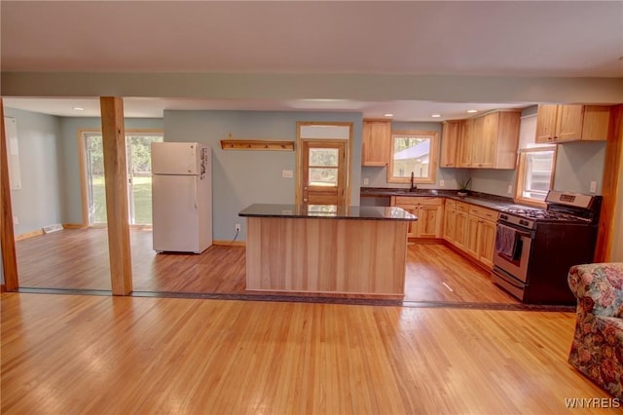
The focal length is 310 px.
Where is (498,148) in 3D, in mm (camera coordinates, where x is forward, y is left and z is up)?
(4578, -2789, 877)

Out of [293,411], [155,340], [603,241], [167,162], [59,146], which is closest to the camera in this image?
[293,411]

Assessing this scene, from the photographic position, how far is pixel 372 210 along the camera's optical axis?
11.5 feet

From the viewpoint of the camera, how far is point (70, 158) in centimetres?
621

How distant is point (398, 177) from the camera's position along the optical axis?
6086 millimetres

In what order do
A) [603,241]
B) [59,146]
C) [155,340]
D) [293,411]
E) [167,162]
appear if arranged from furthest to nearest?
[59,146] > [167,162] > [603,241] > [155,340] > [293,411]

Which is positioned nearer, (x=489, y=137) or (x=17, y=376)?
(x=17, y=376)

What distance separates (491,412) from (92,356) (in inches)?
105

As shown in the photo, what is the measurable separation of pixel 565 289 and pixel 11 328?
511 cm

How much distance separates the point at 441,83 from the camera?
2865 mm

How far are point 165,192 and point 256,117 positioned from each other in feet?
6.01

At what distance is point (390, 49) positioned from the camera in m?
2.30

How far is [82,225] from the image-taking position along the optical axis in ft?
20.8

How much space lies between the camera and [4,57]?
2.64 m

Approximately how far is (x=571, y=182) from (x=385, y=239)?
89.5 inches

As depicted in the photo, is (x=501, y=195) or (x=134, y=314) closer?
(x=134, y=314)

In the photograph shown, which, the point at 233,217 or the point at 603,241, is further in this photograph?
the point at 233,217

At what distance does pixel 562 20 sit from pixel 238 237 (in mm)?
4671

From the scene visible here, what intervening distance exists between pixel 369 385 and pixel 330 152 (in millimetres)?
3792

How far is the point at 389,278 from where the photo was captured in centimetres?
332

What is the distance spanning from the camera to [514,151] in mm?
4590

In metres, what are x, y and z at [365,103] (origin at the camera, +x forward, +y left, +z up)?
(4.09, -0.72, 1.38)

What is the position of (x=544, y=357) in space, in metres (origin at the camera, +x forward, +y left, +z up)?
(2.33, -1.76, -1.13)
